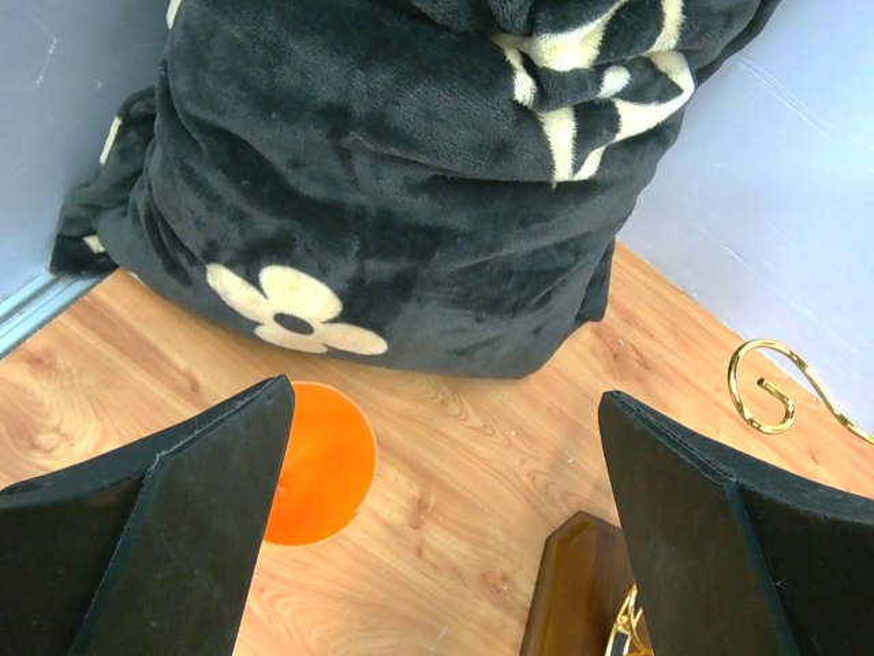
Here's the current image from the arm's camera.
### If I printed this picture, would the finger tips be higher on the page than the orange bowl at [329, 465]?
Yes.

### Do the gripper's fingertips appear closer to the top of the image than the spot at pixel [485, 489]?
Yes.

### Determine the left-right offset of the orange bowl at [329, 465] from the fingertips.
6.5 cm to the left.

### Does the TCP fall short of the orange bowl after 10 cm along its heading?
No.

